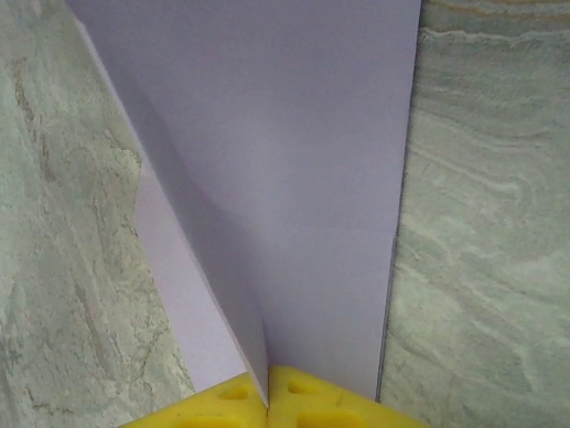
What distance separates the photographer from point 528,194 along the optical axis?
0.07 metres

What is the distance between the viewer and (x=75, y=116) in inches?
7.68

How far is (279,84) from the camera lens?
112 millimetres

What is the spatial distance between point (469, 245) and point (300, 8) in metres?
0.07

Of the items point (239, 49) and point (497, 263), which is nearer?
point (497, 263)

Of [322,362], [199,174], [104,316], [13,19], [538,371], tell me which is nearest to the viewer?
[538,371]

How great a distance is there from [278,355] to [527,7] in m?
0.09

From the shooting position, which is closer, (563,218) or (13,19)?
(563,218)

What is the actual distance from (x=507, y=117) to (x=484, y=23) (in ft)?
0.07

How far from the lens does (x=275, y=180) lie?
4.26 inches

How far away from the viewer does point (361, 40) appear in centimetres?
10.0

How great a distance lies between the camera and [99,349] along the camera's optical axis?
0.501 feet

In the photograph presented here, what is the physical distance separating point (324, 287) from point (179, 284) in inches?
2.11

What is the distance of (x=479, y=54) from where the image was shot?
0.275 feet

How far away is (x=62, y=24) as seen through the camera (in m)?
0.22

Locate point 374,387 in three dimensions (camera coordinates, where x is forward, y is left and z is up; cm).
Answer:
(8.5, -1.8, -3.5)

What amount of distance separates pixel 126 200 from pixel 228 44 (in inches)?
2.67

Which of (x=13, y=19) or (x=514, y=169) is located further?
(x=13, y=19)

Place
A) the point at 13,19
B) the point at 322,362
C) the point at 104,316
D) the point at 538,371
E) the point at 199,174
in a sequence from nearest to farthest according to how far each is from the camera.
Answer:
the point at 538,371 → the point at 322,362 → the point at 199,174 → the point at 104,316 → the point at 13,19

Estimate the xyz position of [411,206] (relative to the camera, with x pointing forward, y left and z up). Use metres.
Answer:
(0.087, -0.025, 0.001)

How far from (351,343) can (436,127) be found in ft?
0.15

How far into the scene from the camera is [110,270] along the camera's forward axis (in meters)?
0.16

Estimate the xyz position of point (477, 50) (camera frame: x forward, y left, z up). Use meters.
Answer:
(0.084, -0.037, 0.031)
